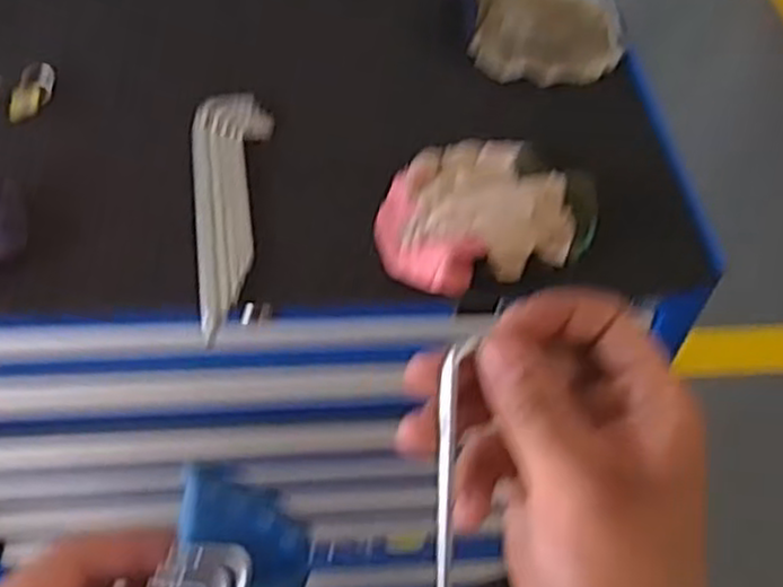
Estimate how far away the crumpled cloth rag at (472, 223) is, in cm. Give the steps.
Endpoints: (374, 223), (575, 223)
Actual size ≈ 14.6 cm
Size in the image = 575 - 374 = 201 px
Focal length ≈ 830 px
Distance = focal length * actual size / size in the image = 830 * 14.6 / 201 = 60.3 cm
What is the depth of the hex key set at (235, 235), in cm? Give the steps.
Endpoints: (213, 97), (213, 344)
Actual size ≈ 18.2 cm
Size in the image = 344 - 97 = 247 px
Distance = focal length * actual size / size in the image = 830 * 18.2 / 247 = 61.2 cm
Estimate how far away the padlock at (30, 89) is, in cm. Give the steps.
Endpoints: (50, 64), (11, 123)
Actual size ≈ 5.7 cm
Size in the image = sqrt((50 - 11)^2 + (123 - 64)^2) = 71 px
Distance = focal length * actual size / size in the image = 830 * 5.7 / 71 = 66.6 cm
